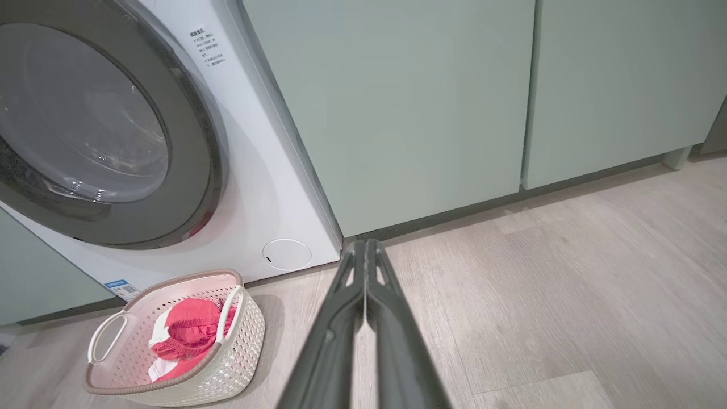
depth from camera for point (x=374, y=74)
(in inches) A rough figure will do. 18 inches
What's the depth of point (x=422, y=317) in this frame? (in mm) 577 millimeters
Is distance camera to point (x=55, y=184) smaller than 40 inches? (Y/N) Y
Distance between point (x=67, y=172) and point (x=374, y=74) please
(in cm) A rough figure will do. 63 centimeters
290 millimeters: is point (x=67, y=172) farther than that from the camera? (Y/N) Y
